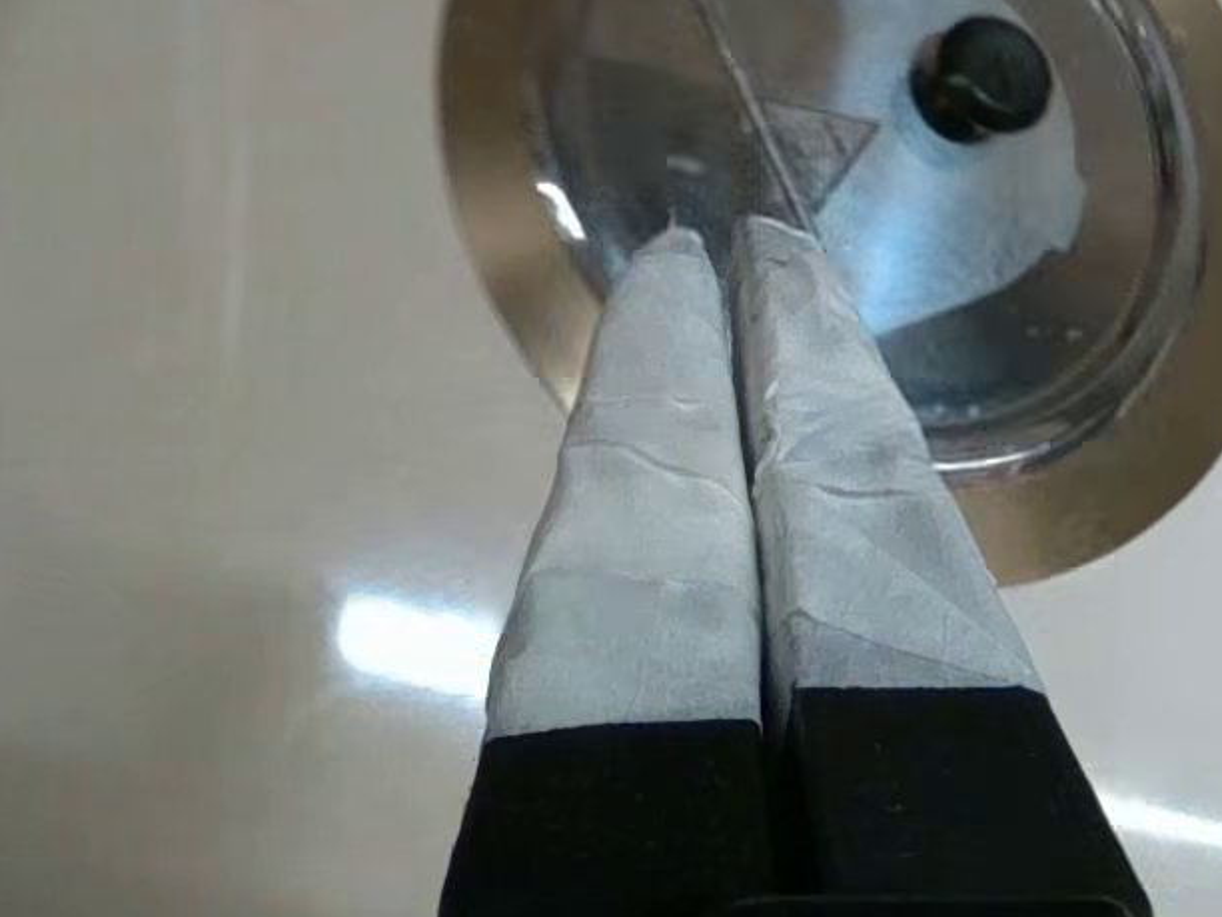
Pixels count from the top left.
[request] What does the black knob seen at (989, 82) measure across? Roughly is fine. Reply in plain English.
[reply] The physical width of the black knob seen at (989, 82) comes out to 2 in.
[request] Range to the black knob seen at (989, 82)? Roughly is fine. Reply in plain English.
[reply] The distance between the lens and the black knob seen at (989, 82) is 16 in.
